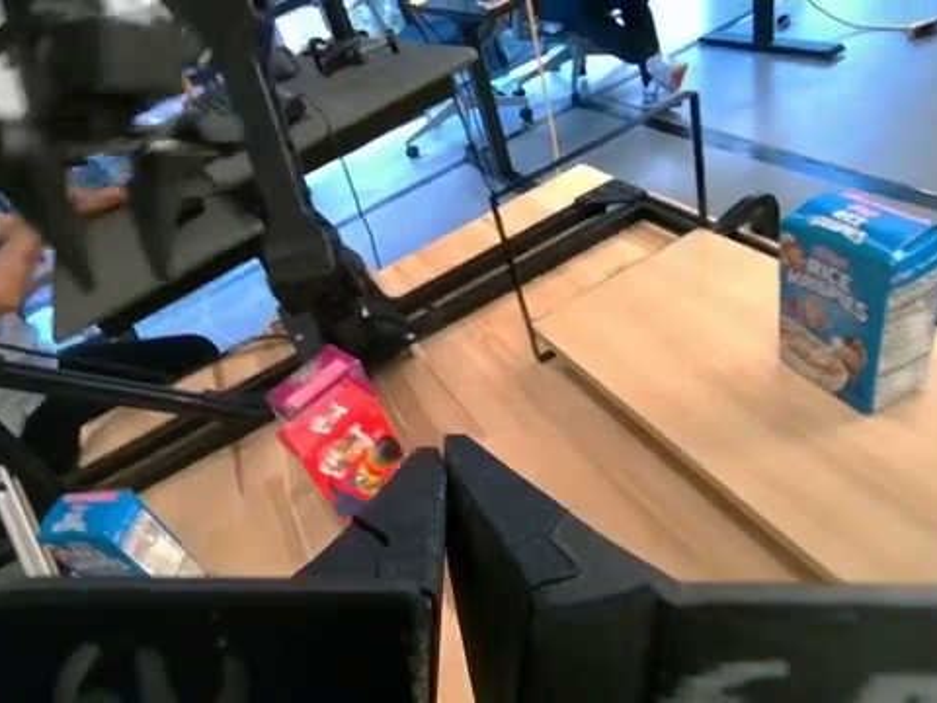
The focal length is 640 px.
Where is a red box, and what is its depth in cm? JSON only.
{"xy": [340, 440], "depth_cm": 48.1}
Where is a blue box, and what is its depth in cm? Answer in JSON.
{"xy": [865, 254], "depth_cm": 34.8}
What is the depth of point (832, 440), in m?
0.41
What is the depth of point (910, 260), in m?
0.34
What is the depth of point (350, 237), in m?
3.03
